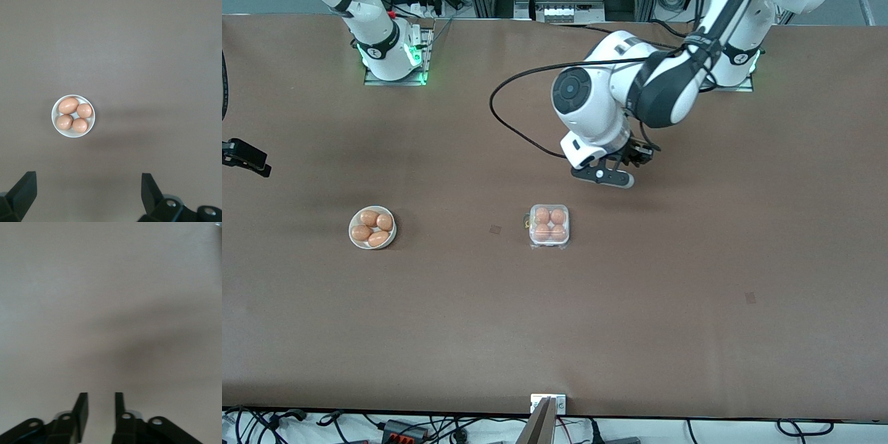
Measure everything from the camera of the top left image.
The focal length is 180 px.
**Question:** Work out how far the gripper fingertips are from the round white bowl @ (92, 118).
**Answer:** 33.9cm.

